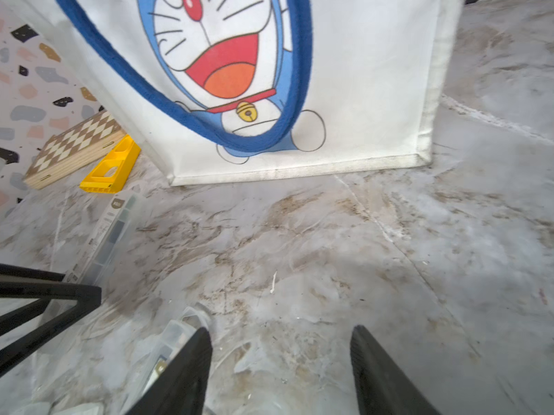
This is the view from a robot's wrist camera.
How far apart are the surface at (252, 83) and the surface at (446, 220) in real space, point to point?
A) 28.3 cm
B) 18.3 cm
B) 18.3 cm
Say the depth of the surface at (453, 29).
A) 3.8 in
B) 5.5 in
B) 5.5 in
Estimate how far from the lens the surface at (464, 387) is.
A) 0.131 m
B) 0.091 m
A) 0.131 m
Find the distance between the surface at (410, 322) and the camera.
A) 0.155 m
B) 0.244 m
A) 0.155 m
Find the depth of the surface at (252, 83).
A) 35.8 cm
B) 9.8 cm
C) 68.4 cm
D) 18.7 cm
D) 18.7 cm
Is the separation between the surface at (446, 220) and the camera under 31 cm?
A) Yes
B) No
A) Yes
